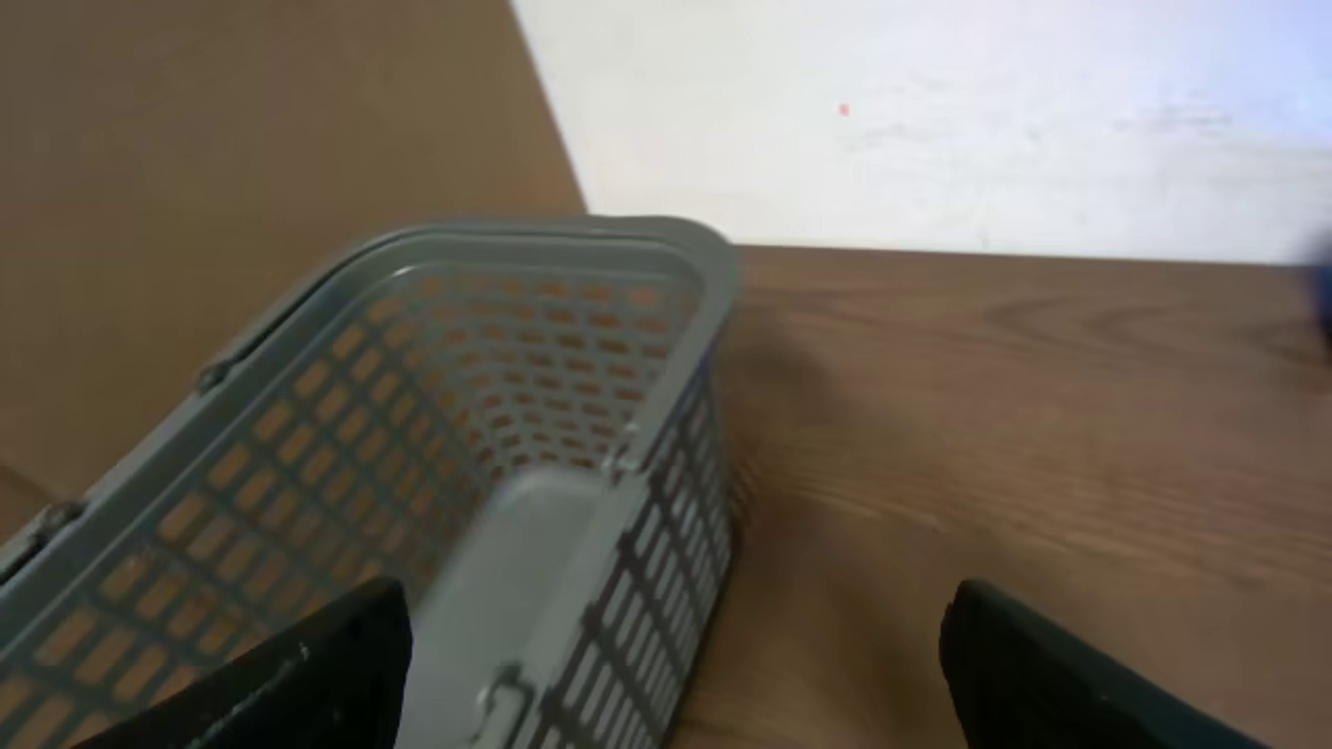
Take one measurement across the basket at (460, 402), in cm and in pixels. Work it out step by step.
Physical size: about 34.6 cm
Edge pixels: (98, 482), (727, 482)
Apparent size = 727 - 98 = 629 px
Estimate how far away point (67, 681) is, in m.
0.332
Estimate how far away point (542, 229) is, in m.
0.423
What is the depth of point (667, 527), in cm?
35.2
